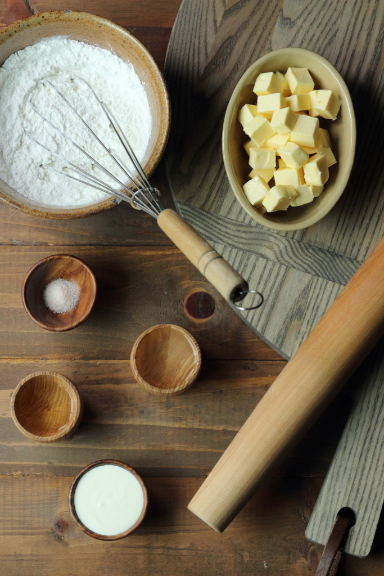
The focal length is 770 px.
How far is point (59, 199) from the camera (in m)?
0.656
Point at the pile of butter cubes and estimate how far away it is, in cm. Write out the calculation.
Position in the image: (288, 139)
Opposite edges: (281, 210), (293, 68)
Apparent size = sqrt((293 - 281)^2 + (210 - 68)^2) = 143 px
Actual size ≈ 11.2 cm
Distance = focal length * actual size / apparent size = 770 * 11.2 / 143 = 60.3 cm
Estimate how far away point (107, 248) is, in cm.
70.1
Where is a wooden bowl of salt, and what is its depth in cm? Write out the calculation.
Position in the image: (59, 292)
Opposite edges: (42, 327), (75, 256)
Apparent size = sqrt((75 - 42)^2 + (327 - 256)^2) = 78 px
Actual size ≈ 7.0 cm
Distance = focal length * actual size / apparent size = 770 * 7.0 / 78 = 69.1 cm
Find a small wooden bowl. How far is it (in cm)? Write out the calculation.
Position in the image: (73, 496)
Opposite edges: (102, 460), (111, 540)
Apparent size = sqrt((111 - 102)^2 + (540 - 460)^2) = 81 px
Actual size ≈ 6.8 cm
Distance = focal length * actual size / apparent size = 770 * 6.8 / 81 = 64.6 cm
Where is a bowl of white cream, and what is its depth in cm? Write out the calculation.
Position in the image: (108, 499)
Opposite edges: (103, 459), (113, 540)
Apparent size = sqrt((113 - 103)^2 + (540 - 459)^2) = 82 px
Actual size ≈ 6.9 cm
Distance = focal length * actual size / apparent size = 770 * 6.9 / 82 = 64.8 cm
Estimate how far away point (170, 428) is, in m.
0.689
